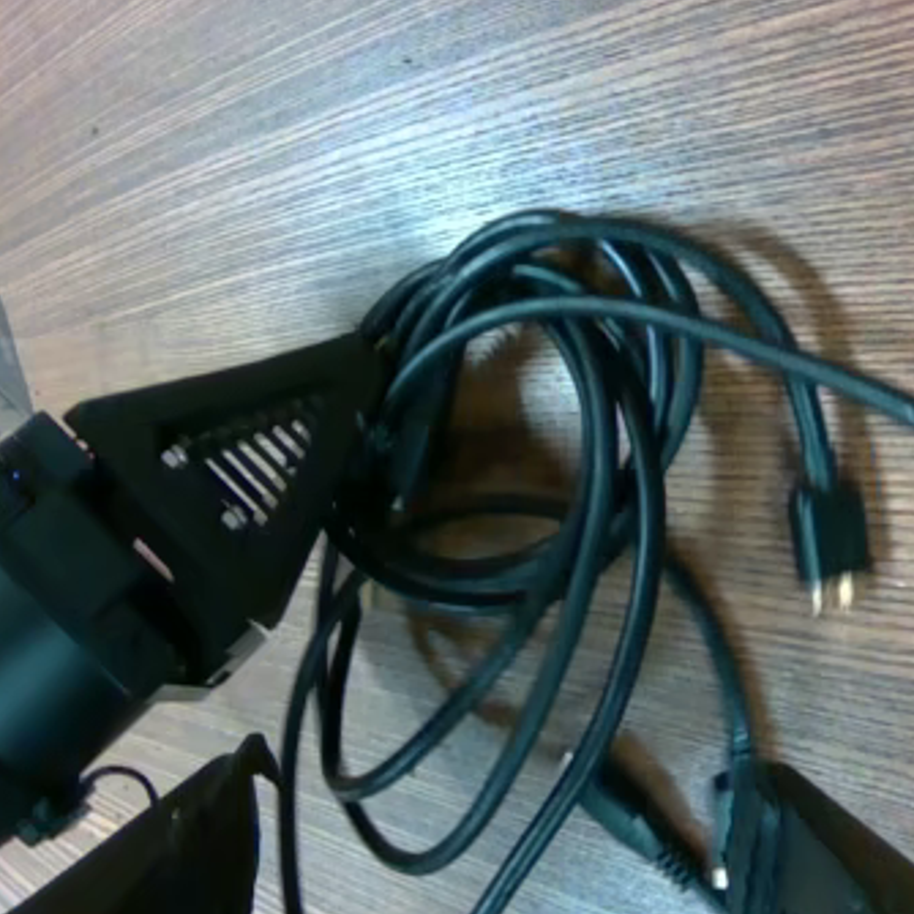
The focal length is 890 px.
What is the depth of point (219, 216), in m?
0.307
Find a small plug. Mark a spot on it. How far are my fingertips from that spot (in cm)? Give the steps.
Where the fingertips would meet: pixel (504, 803), depth ≈ 9.5 cm
Small plug: pixel (828, 511), depth ≈ 18.6 cm
Forward = object depth − fingertip depth = 18.6 − 9.5 = 9.1 cm
Right of the fingertips ≈ 6.8 cm
Down from the fingertips ≈ -2.8 cm
Straight-line distance = √(forward² + right² + down²) = √(9.1² + 6.8² + (-2.8)²) = 11.7 cm
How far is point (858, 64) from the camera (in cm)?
17.6
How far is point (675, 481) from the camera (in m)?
0.213
